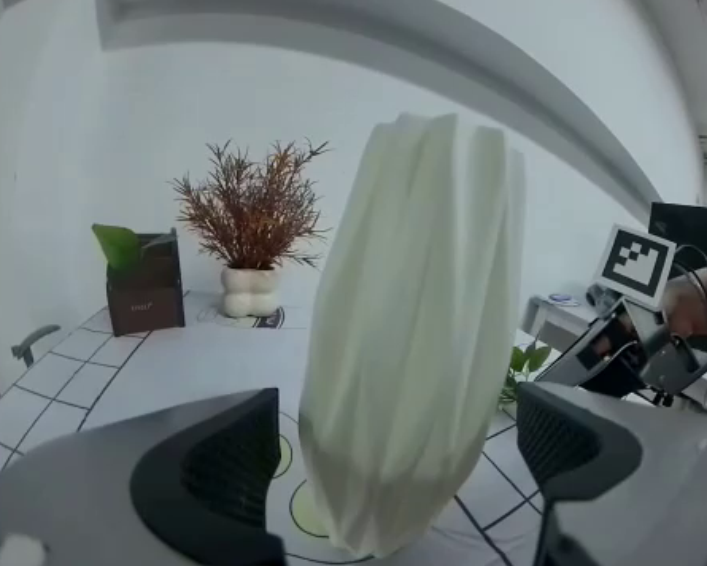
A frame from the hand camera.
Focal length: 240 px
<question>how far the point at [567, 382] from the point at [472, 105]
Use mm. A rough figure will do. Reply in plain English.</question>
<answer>Going straight from the point at [567, 382] to the point at [472, 105] covers 740mm.</answer>
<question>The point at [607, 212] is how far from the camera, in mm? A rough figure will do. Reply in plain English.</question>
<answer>From the lens, the point at [607, 212] is about 761mm away.</answer>
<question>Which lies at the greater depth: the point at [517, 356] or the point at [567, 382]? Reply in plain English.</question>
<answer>Given the point at [517, 356] and the point at [567, 382], the farther one from the lens is the point at [517, 356].</answer>
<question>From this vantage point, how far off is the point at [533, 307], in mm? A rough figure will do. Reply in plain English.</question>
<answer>From the viewpoint of this photo, the point at [533, 307] is 803mm away.</answer>
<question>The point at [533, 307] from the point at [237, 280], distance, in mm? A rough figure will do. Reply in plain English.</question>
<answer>A straight line from the point at [533, 307] to the point at [237, 280] would be 1011mm long.</answer>
